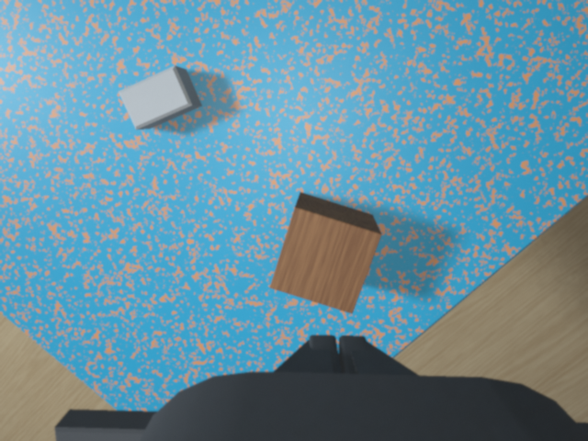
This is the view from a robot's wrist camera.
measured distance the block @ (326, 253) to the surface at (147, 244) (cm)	11
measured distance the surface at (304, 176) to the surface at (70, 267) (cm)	15
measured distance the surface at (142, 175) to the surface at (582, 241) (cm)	103
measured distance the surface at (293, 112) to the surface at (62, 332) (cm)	19
